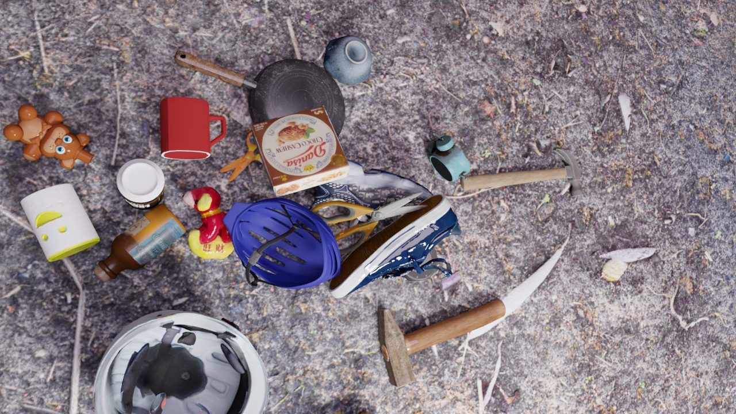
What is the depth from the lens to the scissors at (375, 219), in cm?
101.8
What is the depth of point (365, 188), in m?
1.021
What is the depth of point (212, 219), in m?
0.935
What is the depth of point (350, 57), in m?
1.077
